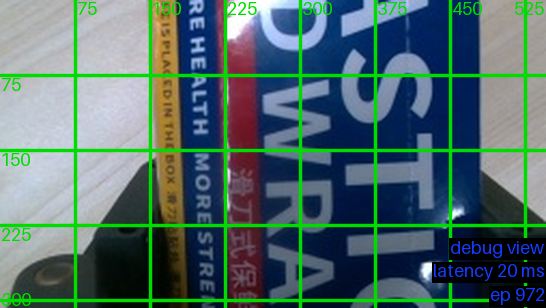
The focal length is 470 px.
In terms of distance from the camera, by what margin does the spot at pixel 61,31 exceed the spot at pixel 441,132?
3.2 inches

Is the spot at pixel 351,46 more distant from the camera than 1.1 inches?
Yes

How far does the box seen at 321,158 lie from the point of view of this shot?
2.5 inches

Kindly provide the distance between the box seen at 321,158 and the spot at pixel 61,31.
4.7 inches

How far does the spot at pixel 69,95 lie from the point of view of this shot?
5.8 inches

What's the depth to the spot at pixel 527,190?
6.5 inches

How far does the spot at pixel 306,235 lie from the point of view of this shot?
2.5 inches

